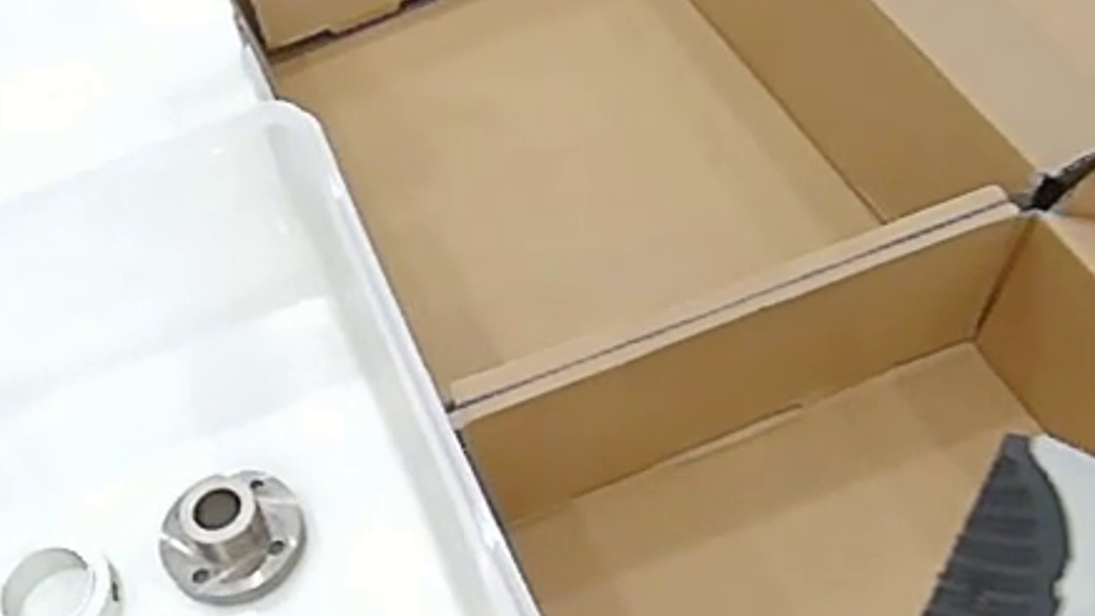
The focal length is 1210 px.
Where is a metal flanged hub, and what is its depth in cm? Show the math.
Position in the image: (221, 532)
Opposite edges: (181, 499), (285, 577)
Apparent size = √((285 - 181)² + (577 - 499)²) = 130 px
Physical size ≈ 4.9 cm
Distance from the camera = focal length · physical size / apparent size = 1210 · 4.9 / 130 = 45.6 cm
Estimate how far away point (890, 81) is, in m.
0.470
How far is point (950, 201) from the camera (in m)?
0.410
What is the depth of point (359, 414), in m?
0.487
